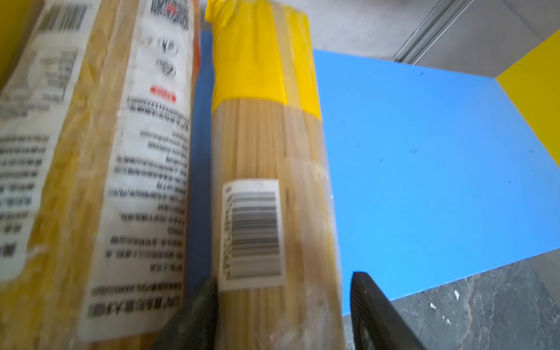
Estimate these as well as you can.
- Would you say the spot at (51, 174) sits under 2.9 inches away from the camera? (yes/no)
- No
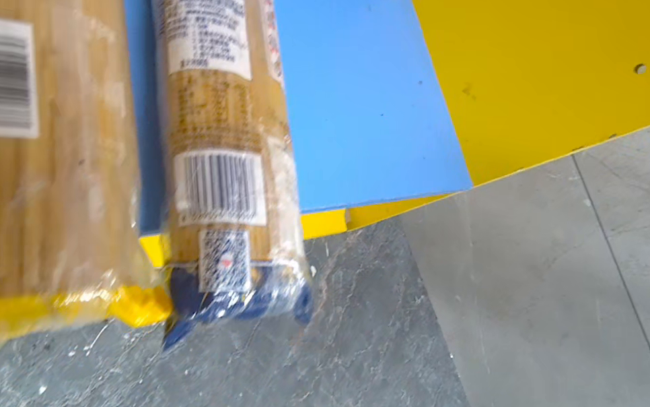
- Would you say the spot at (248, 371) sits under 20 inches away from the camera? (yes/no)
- Yes
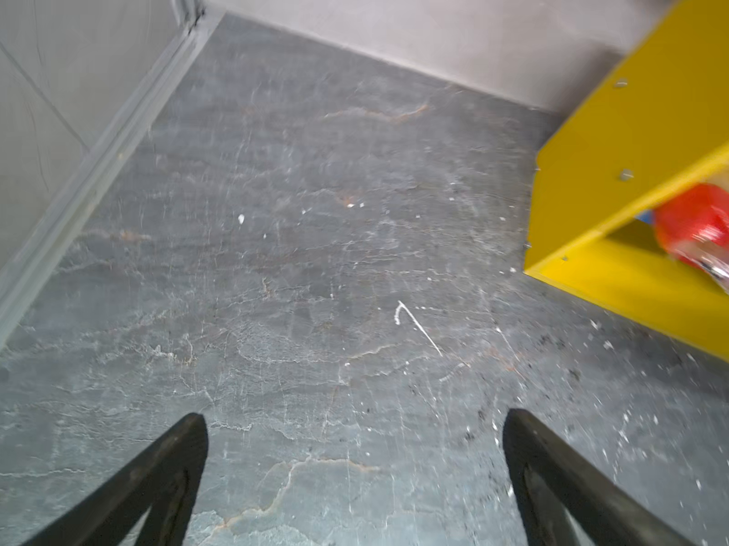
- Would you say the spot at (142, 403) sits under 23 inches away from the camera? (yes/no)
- Yes
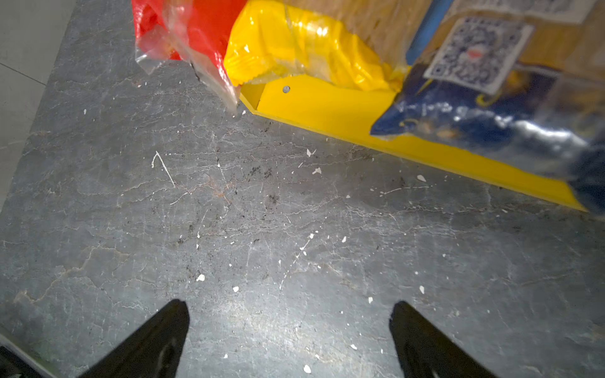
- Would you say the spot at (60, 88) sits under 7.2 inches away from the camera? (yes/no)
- No
